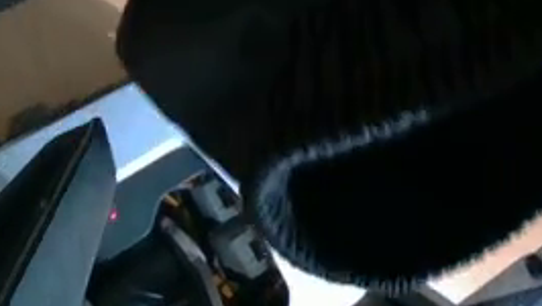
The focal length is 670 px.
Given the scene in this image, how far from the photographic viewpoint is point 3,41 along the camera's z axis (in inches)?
39.66

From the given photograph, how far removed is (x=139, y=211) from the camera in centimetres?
86.7

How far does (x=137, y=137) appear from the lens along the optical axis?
2.793ft

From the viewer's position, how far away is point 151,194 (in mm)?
870

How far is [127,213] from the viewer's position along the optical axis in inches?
33.98

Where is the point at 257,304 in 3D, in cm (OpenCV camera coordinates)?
(-1.9, 22.8, 100.2)

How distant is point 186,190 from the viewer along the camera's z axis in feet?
3.384

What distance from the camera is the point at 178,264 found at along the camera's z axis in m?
0.941

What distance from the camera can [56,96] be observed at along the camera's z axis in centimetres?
105.1

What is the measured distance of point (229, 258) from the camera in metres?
1.032
